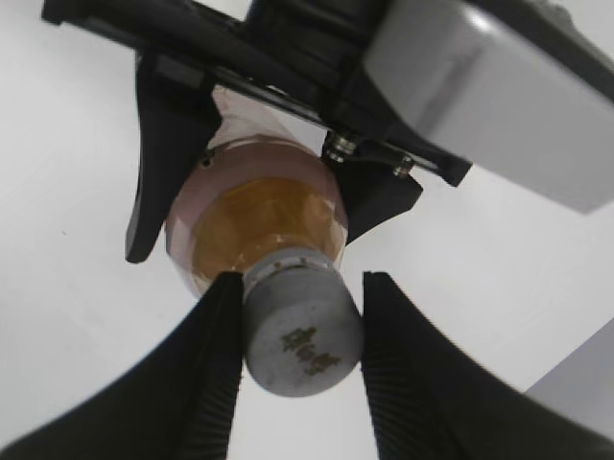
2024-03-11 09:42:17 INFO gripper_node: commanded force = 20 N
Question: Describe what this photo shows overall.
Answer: Black and grey mechanical parts, likely a gripper, reach in from the top around an object with an amber and pinkish body. A grey, rounded piece on that object faces the camera. The background is a mostly plain, pale surface, with dark, blurry shapes along the bottom.

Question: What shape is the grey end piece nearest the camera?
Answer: Rounded, like a knob

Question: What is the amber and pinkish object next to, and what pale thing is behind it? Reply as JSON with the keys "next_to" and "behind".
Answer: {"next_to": "black mechanical gripper parts", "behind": "a plain white surface"}

Question: Would you say the spot at 190,217 is behind the cap @ 299,343, depth-wise, from the camera's view? Reply YES or NO.
Answer: YES.

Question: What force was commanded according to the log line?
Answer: The commanded force was 20 N.

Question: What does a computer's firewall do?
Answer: A firewall monitors network traffic and blocks or allows it according to set rules.

